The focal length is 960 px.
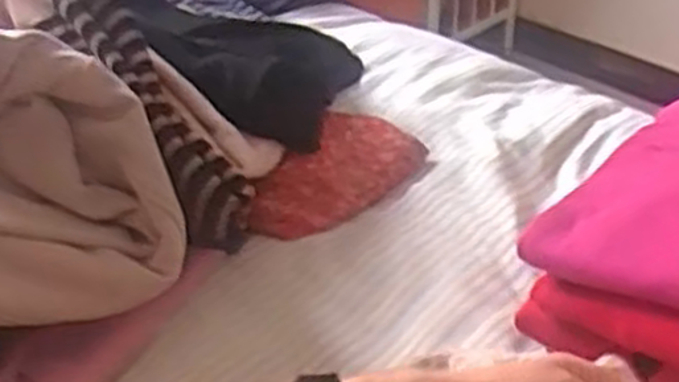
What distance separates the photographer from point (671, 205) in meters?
0.67

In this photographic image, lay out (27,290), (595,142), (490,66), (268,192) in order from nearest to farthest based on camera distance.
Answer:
(27,290)
(268,192)
(595,142)
(490,66)

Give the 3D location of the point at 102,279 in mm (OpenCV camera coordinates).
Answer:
(-178, 67, 734)

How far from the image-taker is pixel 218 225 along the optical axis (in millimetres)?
800

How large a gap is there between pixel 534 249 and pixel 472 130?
347 millimetres

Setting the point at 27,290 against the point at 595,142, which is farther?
the point at 595,142

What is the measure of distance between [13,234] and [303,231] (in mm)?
268

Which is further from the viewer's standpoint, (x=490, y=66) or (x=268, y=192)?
(x=490, y=66)

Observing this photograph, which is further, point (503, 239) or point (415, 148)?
point (415, 148)

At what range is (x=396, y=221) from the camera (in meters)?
0.90

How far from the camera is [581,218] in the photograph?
27.28 inches

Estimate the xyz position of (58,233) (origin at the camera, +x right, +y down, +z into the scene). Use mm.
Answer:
(-212, 32, 740)

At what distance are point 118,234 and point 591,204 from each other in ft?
1.23

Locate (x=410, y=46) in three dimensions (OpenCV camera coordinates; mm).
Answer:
(88, -178, 1186)

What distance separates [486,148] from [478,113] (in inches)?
3.07

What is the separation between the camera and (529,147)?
0.99 metres

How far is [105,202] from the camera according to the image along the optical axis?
0.78m

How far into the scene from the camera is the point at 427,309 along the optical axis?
80.4 centimetres

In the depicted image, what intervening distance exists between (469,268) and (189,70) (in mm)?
318

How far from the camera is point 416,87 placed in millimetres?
1103

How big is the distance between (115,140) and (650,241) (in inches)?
16.22

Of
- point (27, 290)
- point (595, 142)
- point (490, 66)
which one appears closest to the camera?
point (27, 290)

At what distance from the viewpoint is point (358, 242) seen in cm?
87.7
